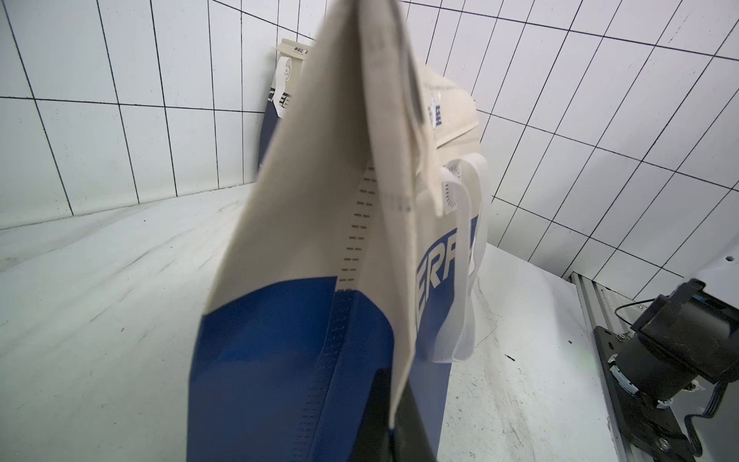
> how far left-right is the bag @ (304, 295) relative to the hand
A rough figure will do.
Roughly 27 millimetres to the left.
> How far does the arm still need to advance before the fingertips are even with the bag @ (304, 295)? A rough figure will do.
About 8 millimetres, forward only.
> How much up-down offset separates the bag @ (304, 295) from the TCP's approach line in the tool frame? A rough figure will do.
Target offset 30 millimetres up.
